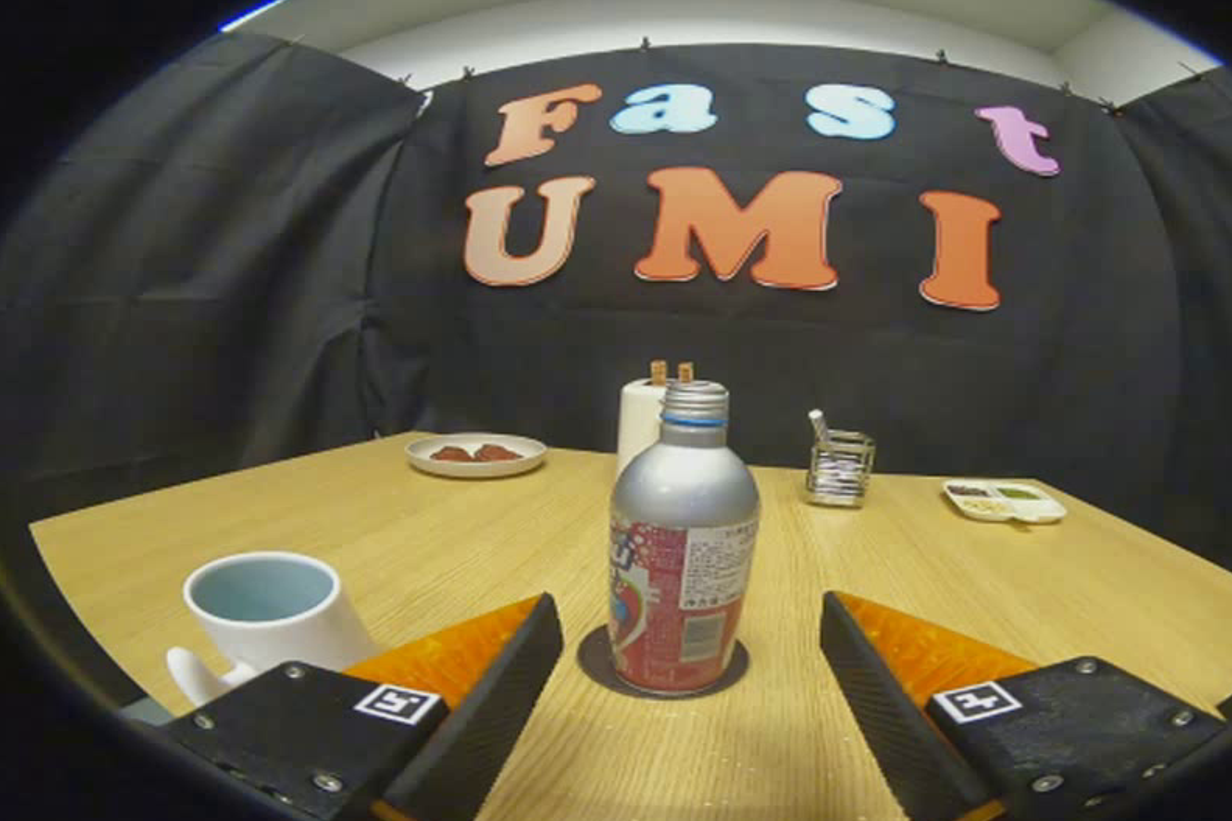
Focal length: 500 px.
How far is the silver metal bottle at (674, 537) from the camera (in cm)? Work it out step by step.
True size: about 6.9 cm
Opposite edges: (610, 536), (754, 539)
Size in pixels = sqrt((754 - 610)^2 + (539 - 536)^2) = 144 px
Depth = focal length * true size / size in pixels = 500 * 6.9 / 144 = 24.0 cm
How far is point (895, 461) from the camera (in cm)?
82.0
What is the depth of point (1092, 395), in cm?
73.2
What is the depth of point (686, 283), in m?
0.861
